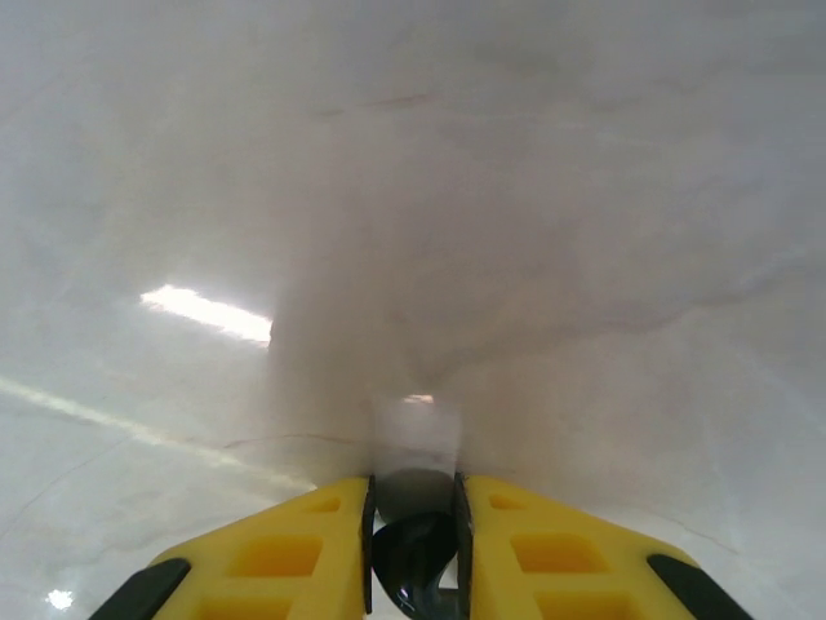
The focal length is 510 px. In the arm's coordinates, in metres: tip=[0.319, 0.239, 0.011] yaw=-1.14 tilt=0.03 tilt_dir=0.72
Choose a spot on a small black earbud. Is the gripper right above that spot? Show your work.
Small black earbud: at (413, 554)
Spot straight below the gripper: (414, 503)
Gap right in the image ≈ -0.001 m
Gap up in the image ≈ -0.004 m
Image right, in the arm's axes = (cos(yaw), sin(yaw)) = (cos(-1.14), sin(-1.14)) = (0.418, -0.909)
Image up, in the arm's axes = (-sin(yaw), cos(yaw)) = (0.909, 0.418)
Move = gap right · image right + gap up · image up = -0.001 · (0.418, -0.909) + (-0.004) · (0.909, 0.418) = (-0.004, -0.001) m
New position = tip + move = (0.319, 0.239) + (-0.004, -0.001) = (0.315, 0.238) m
Length of the move = √((-0.004)² + (-0.001)²) = 0.004 m
Lined up (within 0.02 m)? 0.004 < 0.02, so yes
